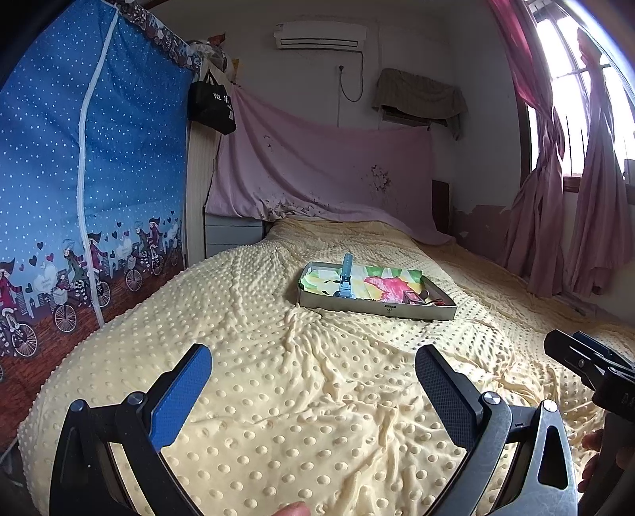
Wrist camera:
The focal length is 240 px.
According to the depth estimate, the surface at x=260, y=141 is 1.626m from the camera.
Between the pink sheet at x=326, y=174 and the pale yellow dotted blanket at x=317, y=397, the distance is 1.745m.
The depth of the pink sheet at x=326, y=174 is 1.745m.
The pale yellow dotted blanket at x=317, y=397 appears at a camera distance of 0.260m.
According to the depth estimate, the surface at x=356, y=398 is 0.259m from the camera.
